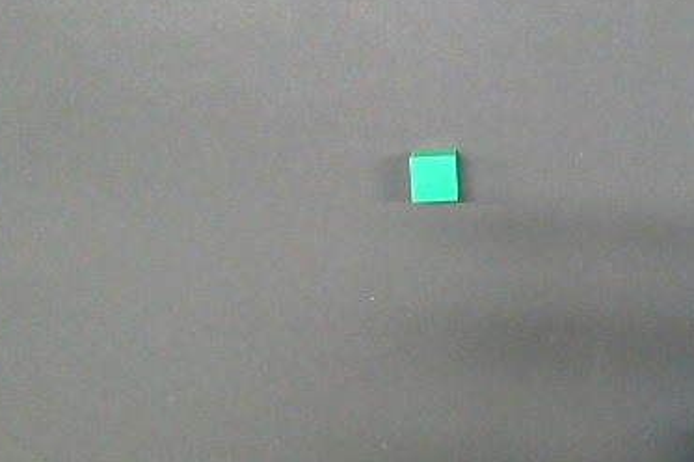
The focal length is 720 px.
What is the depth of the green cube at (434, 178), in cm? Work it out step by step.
Physical size: about 3.9 cm
Edge pixels: (434, 151), (434, 202)
Size in pixels = 202 - 151 = 51 px
Depth = focal length * physical size / size in pixels = 720 * 3.9 / 51 = 55.1 cm
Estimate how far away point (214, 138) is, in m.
0.58
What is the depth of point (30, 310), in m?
0.62
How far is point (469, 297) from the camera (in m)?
0.62
